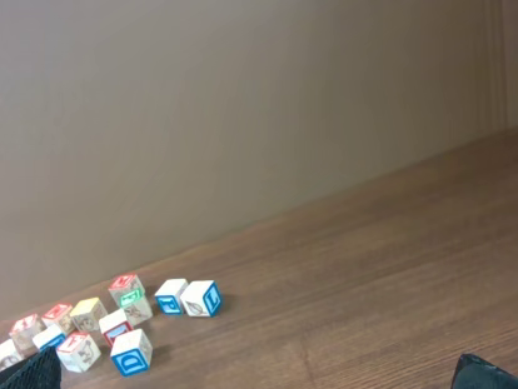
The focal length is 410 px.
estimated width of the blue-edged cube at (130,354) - 3.8 centimetres
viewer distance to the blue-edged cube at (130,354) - 40.2 centimetres
